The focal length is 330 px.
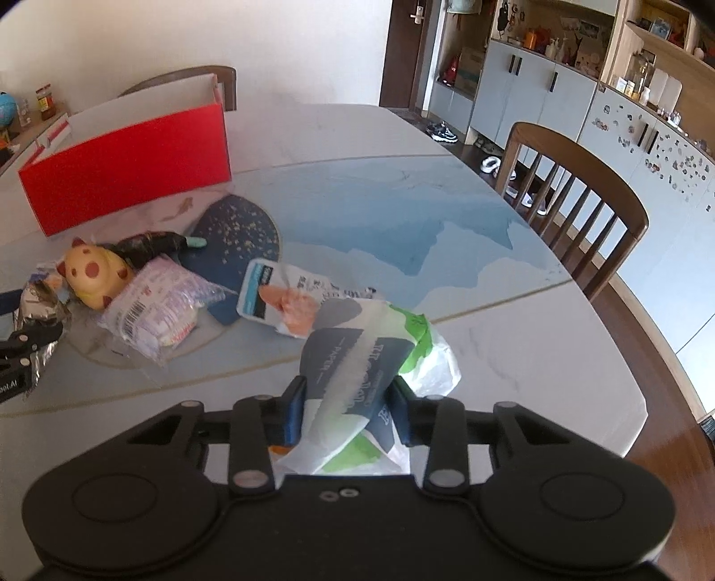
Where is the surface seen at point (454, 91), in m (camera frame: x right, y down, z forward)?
(0.868, -1.777, 2.259)

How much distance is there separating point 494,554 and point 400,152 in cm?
51.5

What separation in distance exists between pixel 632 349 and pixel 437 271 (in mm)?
1681

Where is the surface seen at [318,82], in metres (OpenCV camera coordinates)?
(-0.123, -0.874, 1.094)

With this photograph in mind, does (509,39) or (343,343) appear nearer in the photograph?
(343,343)

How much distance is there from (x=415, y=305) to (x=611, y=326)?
1.67m

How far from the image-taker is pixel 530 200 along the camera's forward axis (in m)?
1.84

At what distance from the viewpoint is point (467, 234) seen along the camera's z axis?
34.7 centimetres

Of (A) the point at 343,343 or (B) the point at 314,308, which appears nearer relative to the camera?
(A) the point at 343,343

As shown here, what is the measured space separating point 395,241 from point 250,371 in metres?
0.19

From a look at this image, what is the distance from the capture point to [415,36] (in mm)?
2222

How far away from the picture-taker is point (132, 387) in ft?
0.66

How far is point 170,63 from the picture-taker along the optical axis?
81.9cm

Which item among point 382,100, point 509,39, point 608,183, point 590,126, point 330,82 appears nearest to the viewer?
point 608,183

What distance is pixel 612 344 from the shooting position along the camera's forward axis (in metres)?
0.26

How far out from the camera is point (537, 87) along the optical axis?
152.3 centimetres

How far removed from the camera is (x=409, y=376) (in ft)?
0.44

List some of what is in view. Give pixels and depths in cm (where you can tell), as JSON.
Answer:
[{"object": "clear wrapped pack", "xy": [157, 308]}, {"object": "open red box", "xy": [124, 174], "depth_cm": 30.2}, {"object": "soft tissue pack", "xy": [357, 357], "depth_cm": 13.1}, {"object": "round marble table", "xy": [513, 349], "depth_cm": 25.2}, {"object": "yellow spotted toy", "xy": [95, 274], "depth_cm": 19.0}, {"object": "wooden chair", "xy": [576, 193]}]
